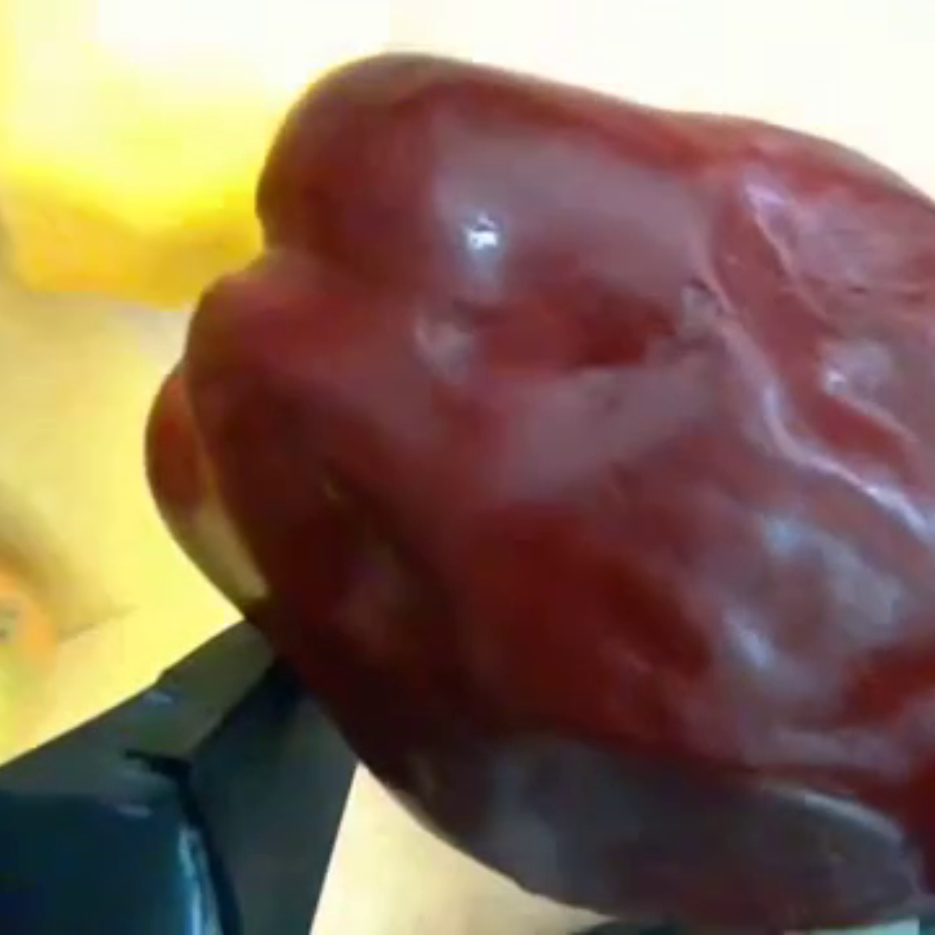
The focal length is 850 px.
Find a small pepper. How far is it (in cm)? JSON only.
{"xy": [632, 481], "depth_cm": 6.4}
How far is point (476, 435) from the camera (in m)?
0.064
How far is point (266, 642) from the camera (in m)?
0.081
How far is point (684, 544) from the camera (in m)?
0.063
